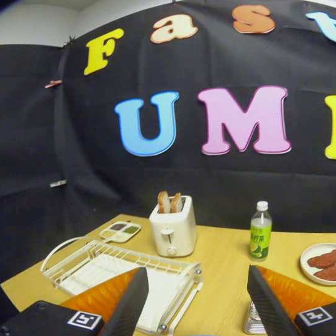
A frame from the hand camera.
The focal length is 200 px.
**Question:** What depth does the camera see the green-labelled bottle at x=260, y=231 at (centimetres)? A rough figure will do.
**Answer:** About 48 cm from the camera.

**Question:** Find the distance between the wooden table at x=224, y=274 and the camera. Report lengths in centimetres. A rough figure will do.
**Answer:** About 47 cm.

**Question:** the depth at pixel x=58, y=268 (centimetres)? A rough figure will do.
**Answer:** Its depth is about 48 cm.

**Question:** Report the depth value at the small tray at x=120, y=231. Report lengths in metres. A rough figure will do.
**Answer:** It's roughly 0.79 m from the lens.

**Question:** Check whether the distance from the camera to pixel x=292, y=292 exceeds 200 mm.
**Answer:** No

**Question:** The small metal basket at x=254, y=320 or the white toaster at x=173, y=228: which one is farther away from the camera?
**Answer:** Looks like the white toaster.

